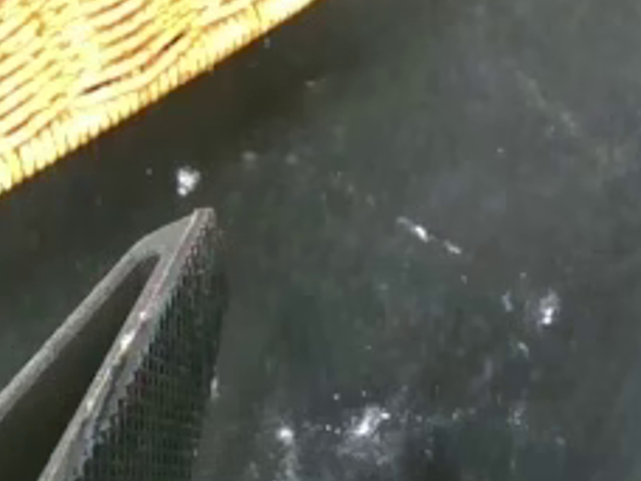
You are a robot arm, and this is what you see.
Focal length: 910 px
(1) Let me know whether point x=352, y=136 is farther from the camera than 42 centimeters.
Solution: nope
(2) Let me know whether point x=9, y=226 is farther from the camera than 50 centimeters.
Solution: nope
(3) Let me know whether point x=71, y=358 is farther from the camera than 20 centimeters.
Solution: nope
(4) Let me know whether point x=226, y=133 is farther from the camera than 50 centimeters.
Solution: nope
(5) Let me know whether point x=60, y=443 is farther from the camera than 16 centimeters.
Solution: nope
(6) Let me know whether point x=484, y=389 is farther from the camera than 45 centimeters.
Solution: nope
